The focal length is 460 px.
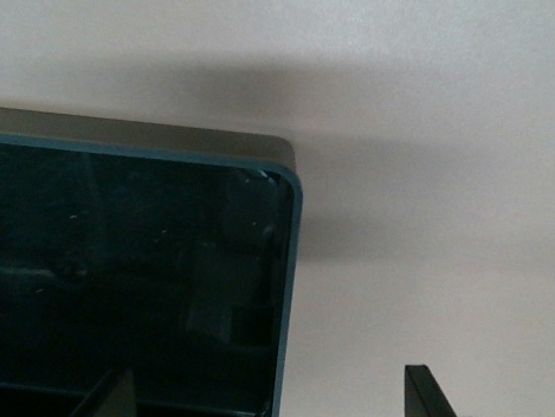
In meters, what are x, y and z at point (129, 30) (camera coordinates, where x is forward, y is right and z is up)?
(0.279, -0.089, 0.107)

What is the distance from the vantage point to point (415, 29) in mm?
262

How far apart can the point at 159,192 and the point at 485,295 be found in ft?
0.777

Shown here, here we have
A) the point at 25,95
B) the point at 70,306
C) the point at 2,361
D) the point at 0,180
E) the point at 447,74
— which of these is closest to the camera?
the point at 447,74

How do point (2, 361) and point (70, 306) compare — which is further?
point (2, 361)

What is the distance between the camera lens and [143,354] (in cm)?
35.7

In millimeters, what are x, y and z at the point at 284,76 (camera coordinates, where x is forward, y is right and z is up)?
(279, 5, 81)

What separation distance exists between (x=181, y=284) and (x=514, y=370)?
25.4 centimetres

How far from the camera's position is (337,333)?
33.6 cm

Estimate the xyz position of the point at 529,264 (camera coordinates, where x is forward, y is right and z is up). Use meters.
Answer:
(0.304, 0.173, -0.038)

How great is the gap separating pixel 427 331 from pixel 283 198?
0.474 feet

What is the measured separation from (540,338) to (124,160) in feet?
1.041

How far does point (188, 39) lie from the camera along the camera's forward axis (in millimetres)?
277

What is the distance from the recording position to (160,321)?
0.346 meters

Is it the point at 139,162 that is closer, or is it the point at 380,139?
the point at 380,139

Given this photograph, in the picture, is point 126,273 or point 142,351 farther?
point 142,351

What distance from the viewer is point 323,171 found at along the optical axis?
29.7 cm

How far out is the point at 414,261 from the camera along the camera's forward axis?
31.1 centimetres

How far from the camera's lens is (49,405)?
1.200 ft

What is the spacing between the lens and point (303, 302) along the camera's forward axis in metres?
0.330

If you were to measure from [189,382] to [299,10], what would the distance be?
281 millimetres

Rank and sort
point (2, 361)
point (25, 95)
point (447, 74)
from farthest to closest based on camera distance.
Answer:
point (2, 361) > point (25, 95) > point (447, 74)

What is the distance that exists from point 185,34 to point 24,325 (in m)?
0.251
